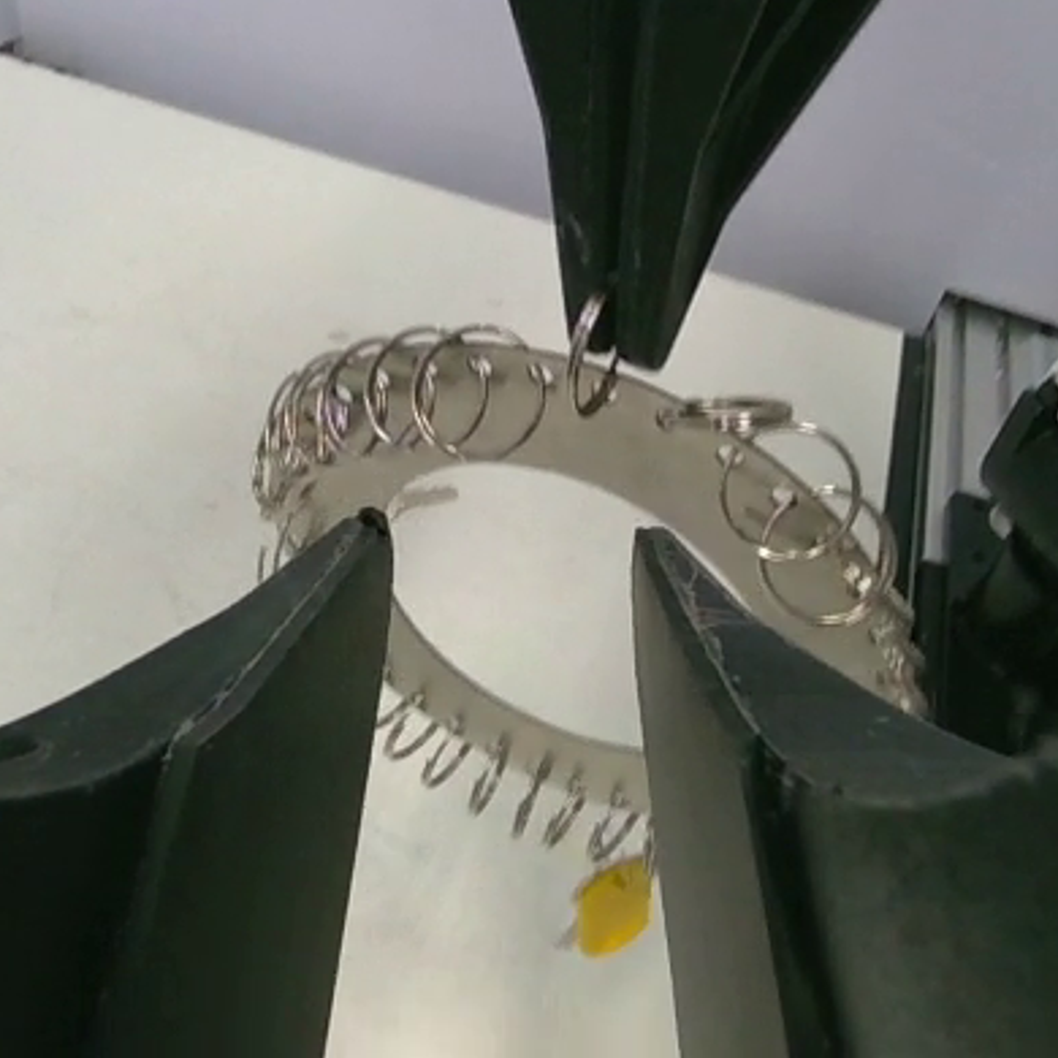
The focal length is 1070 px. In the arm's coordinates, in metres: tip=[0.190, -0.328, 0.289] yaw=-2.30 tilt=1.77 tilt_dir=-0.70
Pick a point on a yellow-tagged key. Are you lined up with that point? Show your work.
Yellow-tagged key: at (614, 912)
Where the gripper would land if lowered straight down: below the picture
Offset right in the picture ~ 0.071 m
Offset up in the picture ~ 0.078 m
Picture right, in the arm's axes = (cos(yaw), sin(yaw)) = (cos(-2.30), sin(-2.30)) = (-0.666, -0.746)
Picture up, in the arm's axes = (-sin(yaw), cos(yaw)) = (0.746, -0.666)
Move = offset right * picture right + offset up * picture up = 0.071 * (-0.666, -0.746) + 0.078 * (0.746, -0.666) = (0.011, -0.105) m
Goal = tip + move = (0.190, -0.328) + (0.011, -0.105) = (0.201, -0.433) m
Length of the move = sqrt(0.011**2 + (-0.105)**2) = 0.106 m
Lined up (within 0.02 m)? 0.106 >= 0.02, so no
